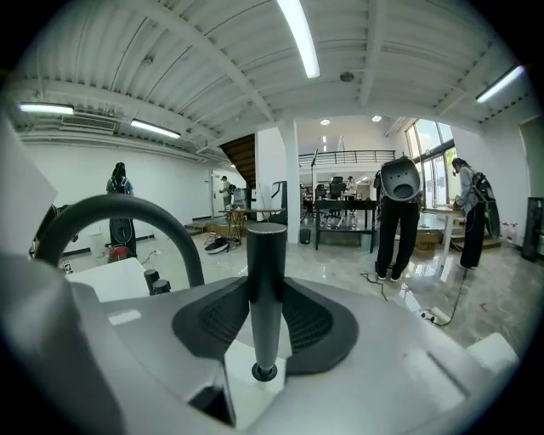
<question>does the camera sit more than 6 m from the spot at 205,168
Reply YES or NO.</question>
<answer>NO</answer>
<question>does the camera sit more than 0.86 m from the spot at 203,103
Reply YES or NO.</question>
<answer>YES</answer>
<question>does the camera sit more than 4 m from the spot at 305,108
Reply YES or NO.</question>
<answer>NO</answer>
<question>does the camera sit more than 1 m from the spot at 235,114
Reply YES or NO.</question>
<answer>YES</answer>
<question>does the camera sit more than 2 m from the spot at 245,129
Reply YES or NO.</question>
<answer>YES</answer>
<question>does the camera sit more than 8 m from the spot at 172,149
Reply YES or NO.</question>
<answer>NO</answer>
